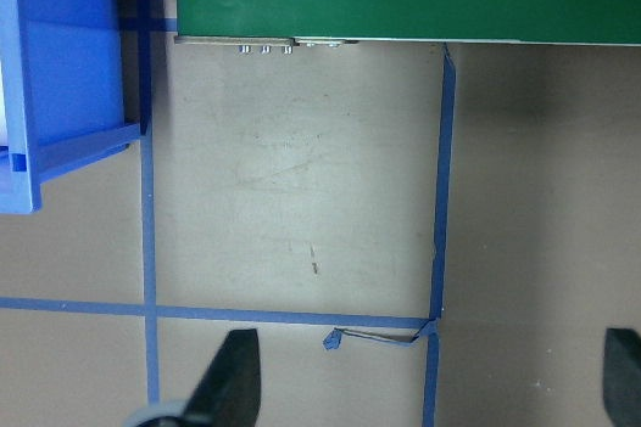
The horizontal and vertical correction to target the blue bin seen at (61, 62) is 22.6 centimetres left and 8.2 centimetres up.
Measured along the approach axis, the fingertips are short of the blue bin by 20.9 centimetres.
